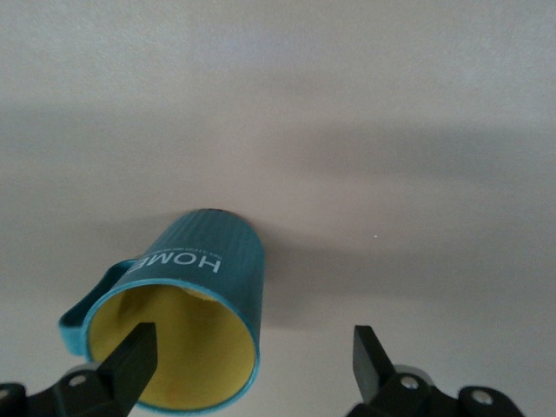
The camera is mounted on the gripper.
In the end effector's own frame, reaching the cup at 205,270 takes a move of 2.5 centimeters to the left, 3.1 centimeters up and 0.1 centimeters forward.
